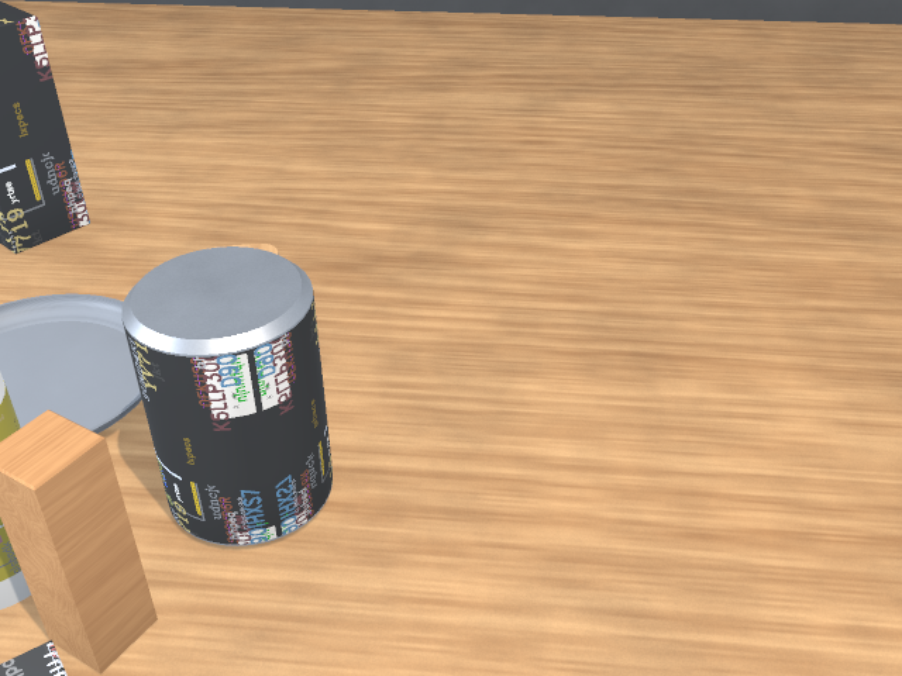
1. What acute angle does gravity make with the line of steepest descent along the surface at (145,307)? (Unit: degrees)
~90 deg
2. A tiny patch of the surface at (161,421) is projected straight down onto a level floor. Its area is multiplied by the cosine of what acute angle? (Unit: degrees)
~90 deg
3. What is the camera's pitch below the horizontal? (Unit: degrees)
~36 deg
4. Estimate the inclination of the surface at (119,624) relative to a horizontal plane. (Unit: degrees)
~90 deg
